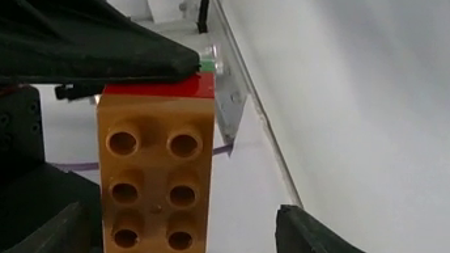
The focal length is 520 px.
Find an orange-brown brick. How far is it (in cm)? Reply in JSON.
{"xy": [155, 127], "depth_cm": 13.6}
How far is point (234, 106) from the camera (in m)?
0.52
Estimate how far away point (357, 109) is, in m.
0.30
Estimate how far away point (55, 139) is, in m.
1.28
